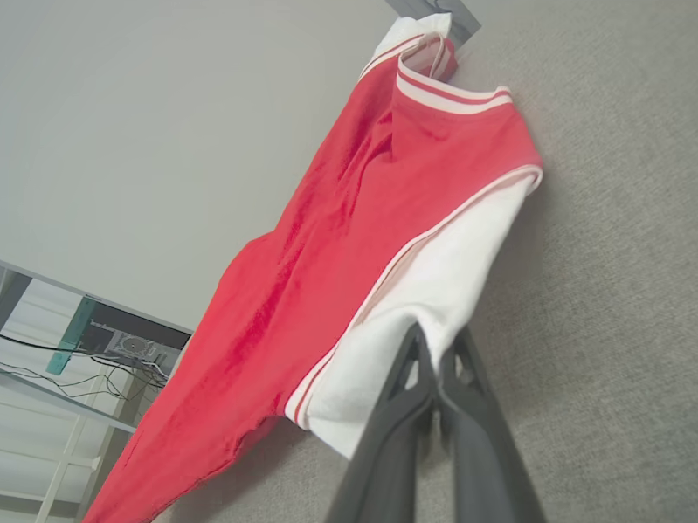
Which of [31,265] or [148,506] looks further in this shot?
[31,265]

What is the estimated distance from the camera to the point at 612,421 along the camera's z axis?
0.11 metres

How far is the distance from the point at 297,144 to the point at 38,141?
40.5 cm

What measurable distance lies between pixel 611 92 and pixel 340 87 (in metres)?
0.55

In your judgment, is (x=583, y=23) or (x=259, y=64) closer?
(x=583, y=23)

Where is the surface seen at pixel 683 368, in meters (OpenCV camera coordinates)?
(0.093, 0.030, 0.103)

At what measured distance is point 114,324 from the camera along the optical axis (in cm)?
156.3

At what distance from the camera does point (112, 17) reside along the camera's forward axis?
0.64m

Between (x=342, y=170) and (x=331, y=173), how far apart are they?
12mm

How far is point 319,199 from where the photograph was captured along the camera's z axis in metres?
0.36

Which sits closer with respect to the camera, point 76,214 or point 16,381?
point 76,214

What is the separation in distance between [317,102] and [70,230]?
0.56 m

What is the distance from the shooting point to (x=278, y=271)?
1.161 feet

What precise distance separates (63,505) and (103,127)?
6.337ft

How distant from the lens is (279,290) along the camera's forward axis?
345mm

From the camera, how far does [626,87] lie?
0.559 feet

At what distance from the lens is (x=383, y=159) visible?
298 mm

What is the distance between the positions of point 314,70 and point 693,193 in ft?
2.02

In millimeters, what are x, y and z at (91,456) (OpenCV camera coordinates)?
(-1153, 885, 2092)

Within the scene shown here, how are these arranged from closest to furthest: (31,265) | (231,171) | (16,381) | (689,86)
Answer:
1. (689,86)
2. (231,171)
3. (31,265)
4. (16,381)

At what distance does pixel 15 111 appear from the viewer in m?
0.75

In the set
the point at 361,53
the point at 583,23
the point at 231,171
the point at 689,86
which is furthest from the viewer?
the point at 231,171

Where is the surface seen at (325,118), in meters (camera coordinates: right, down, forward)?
(-0.034, -0.225, 0.713)
